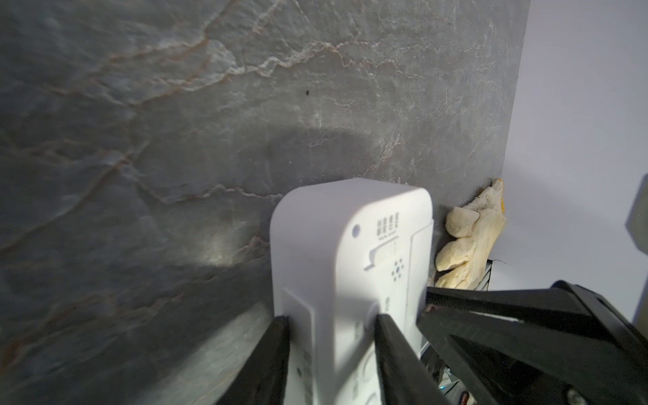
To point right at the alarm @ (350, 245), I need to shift eight millimetres to the right and forty-two millimetres up.
